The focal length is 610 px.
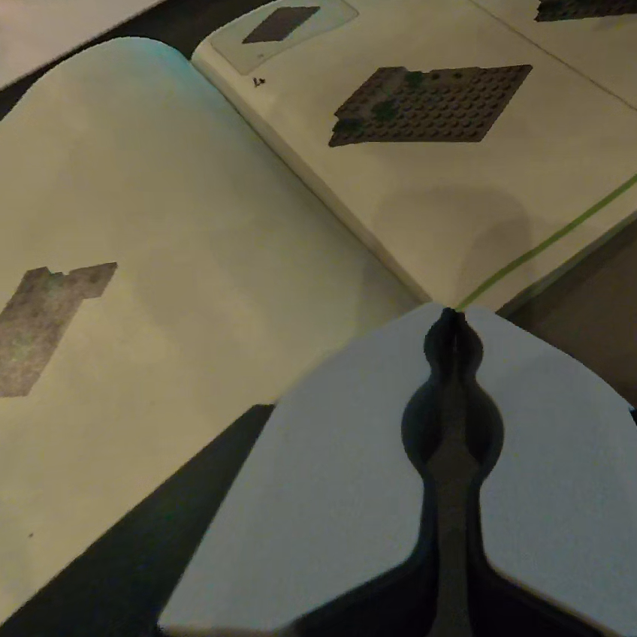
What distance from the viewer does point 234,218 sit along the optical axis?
0.195 metres

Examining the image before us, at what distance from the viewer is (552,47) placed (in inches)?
8.47

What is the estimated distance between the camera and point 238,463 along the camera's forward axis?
0.288 feet

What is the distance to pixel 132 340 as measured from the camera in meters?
0.192

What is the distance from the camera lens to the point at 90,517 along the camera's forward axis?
0.177m

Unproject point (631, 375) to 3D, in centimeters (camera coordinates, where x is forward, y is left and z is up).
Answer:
(15.0, -8.6, -1.6)

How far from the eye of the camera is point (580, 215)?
17.5 centimetres

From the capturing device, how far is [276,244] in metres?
0.186

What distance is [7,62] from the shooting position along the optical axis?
30.5 cm

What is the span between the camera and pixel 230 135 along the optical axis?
8.69 inches
